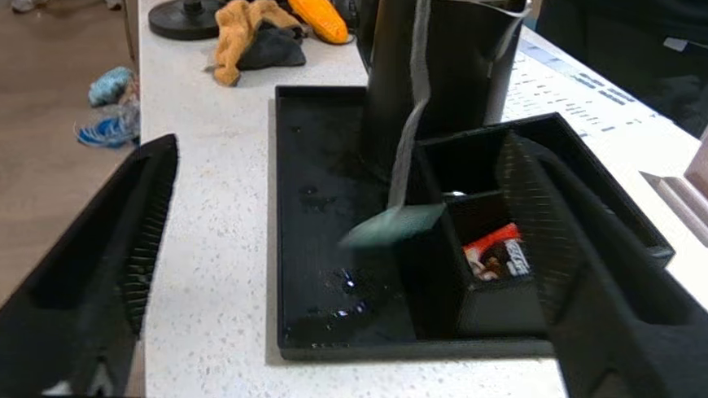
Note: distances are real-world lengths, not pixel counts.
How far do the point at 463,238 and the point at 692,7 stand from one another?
564 millimetres

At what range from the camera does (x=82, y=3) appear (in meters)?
3.14

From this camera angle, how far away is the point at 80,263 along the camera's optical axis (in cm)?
8.4

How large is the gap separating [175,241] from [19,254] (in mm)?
1377

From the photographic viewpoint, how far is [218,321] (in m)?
0.38

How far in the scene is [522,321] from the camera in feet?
1.18

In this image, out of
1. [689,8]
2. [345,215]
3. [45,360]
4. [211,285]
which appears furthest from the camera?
[689,8]

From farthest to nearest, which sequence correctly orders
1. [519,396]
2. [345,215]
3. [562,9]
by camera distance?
[562,9], [345,215], [519,396]

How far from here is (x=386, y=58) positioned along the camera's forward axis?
0.45 m

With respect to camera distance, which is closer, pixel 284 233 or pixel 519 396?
pixel 519 396

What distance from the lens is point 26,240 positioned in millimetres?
1546

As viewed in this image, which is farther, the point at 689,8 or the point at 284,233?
the point at 689,8

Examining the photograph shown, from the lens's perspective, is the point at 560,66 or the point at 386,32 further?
the point at 560,66

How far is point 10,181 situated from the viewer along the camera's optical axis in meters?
1.75

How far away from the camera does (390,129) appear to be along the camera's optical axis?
1.578ft

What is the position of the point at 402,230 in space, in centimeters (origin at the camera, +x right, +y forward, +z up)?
(3.8, 43.3, -2.5)

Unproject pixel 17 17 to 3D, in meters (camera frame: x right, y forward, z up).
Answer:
(-2.042, 2.938, 1.102)

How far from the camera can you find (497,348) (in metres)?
0.36

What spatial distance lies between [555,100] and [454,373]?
0.42 m

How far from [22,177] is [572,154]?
1919mm

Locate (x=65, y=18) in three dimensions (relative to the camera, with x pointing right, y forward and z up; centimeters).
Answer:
(-173.1, 294.0, 108.6)

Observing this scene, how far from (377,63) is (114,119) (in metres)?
1.87

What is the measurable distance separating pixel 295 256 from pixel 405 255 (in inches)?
3.43
